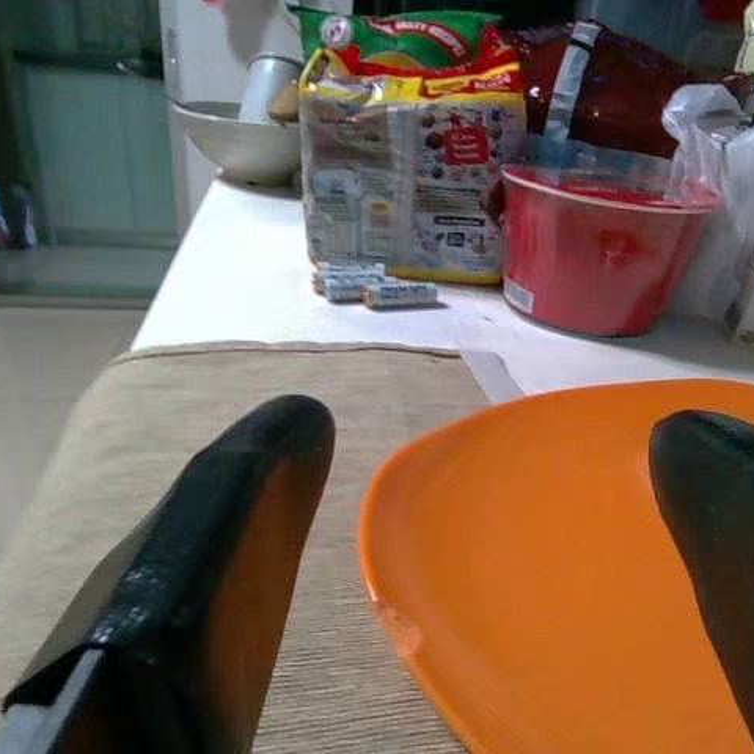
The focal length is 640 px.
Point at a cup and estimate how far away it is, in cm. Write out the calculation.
Location: (269, 71)
Endpoints: (264, 121), (277, 55)
Apparent span = √((277 - 264)² + (121 - 55)²) = 67 px
True span ≈ 6.1 cm
Depth = focal length · true span / apparent span = 640 · 6.1 / 67 = 58.3 cm
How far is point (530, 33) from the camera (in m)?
0.47
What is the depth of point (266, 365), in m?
0.30
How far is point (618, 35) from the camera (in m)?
0.44
